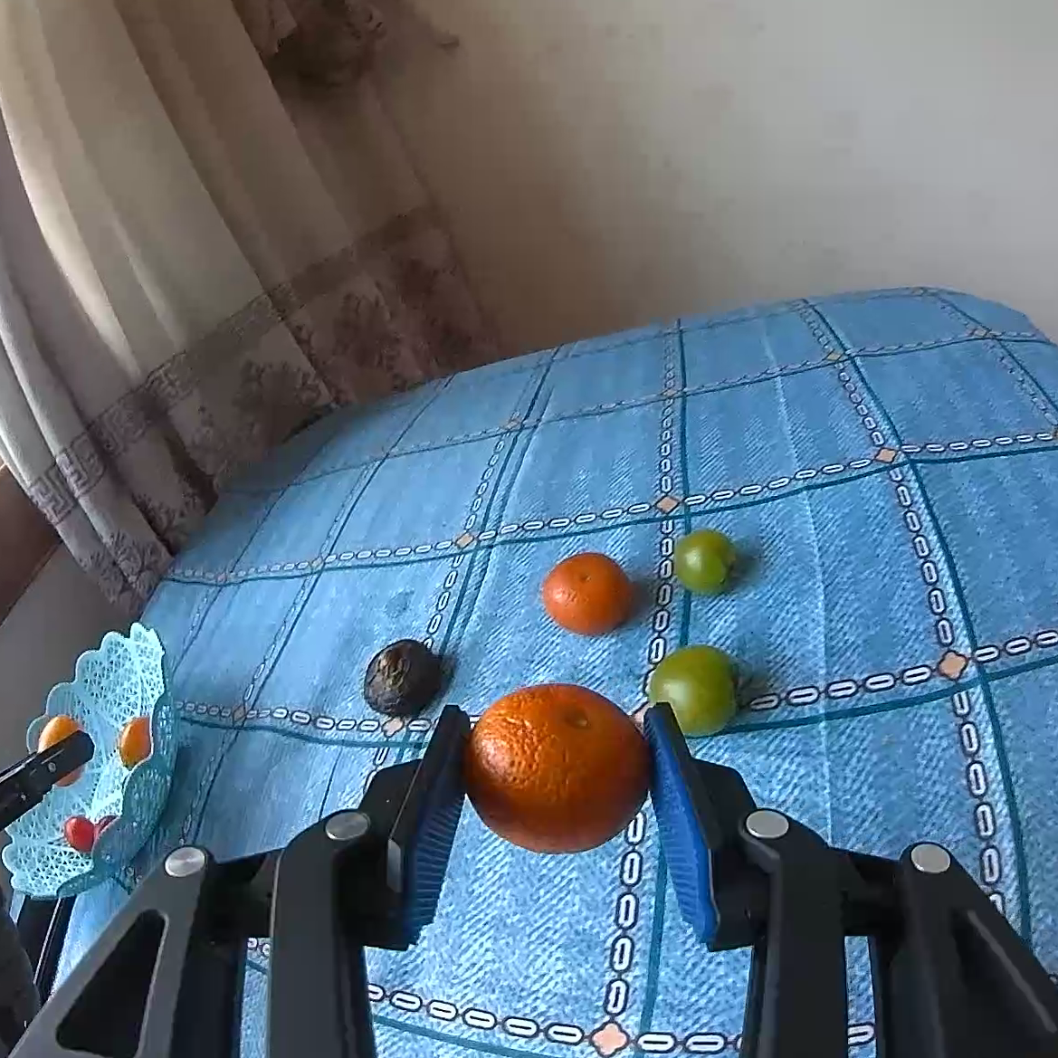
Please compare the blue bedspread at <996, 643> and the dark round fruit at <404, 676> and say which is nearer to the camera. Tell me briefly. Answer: That's the blue bedspread.
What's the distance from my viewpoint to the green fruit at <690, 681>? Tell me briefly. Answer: Roughly 7.5 inches.
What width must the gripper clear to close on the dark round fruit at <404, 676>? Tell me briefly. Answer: It's about 1.4 inches across.
